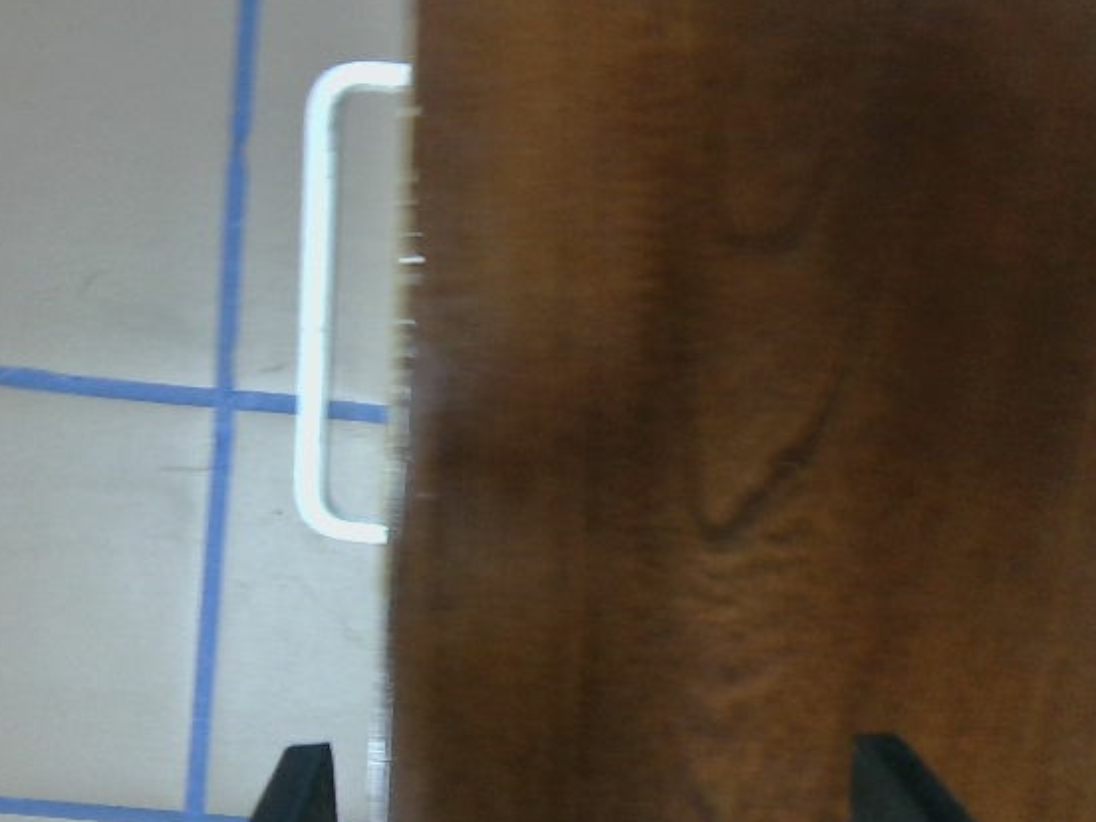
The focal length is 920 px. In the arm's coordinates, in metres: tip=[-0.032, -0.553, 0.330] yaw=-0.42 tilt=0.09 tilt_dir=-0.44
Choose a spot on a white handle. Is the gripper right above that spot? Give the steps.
White handle: at (354, 76)
Where the gripper would land: (523, 577)
Gap right in the image ≈ -0.062 m
Gap up in the image ≈ 0.205 m
Image right, in the arm's axes = (cos(yaw), sin(yaw)) = (cos(-0.42), sin(-0.42)) = (0.913, -0.408)
Image up, in the arm's axes = (-sin(yaw), cos(yaw)) = (0.408, 0.913)
Move = gap right × image right + gap up × image up = -0.062 × (0.913, -0.408) + 0.205 × (0.408, 0.913) = (0.027, 0.212) m
Goal = tip + move = (-0.032, -0.553) + (0.027, 0.212) = (-0.005, -0.341) m
Length of the move = √(0.027² + 0.212²) = 0.214 m
Lined up (within 0.02 m)? 0.214 ≥ 0.02, so no
